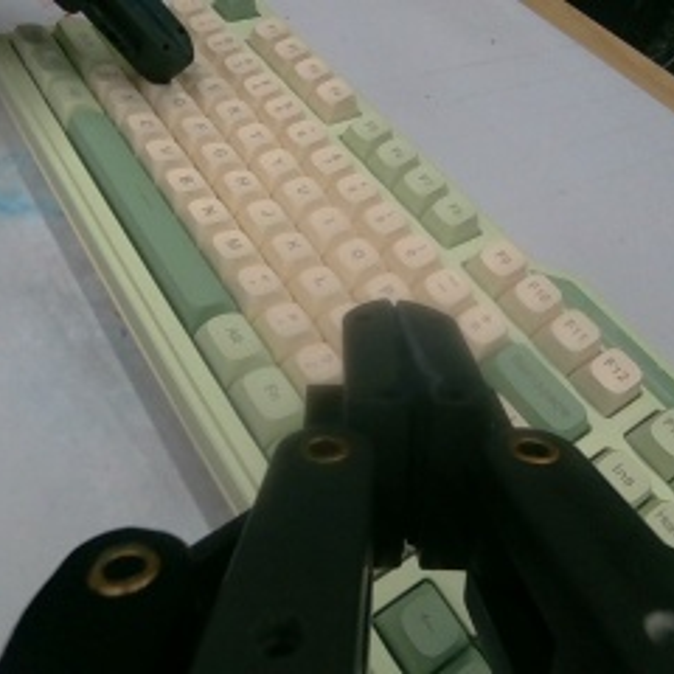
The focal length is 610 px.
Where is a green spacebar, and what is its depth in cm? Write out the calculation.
Position in the image: (189, 285)
Opposite edges: (127, 230), (166, 203)
Apparent span = sqrt((166 - 127)**2 + (230 - 203)**2) = 47 px
Real span ~ 1.7 cm
Distance from the camera = focal length * real span / apparent span = 610 * 1.7 / 47 = 22.1 cm
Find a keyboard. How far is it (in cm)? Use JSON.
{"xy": [265, 212], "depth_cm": 22.8}
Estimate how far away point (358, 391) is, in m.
0.086
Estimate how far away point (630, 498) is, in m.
0.176
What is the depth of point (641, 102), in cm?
41.4
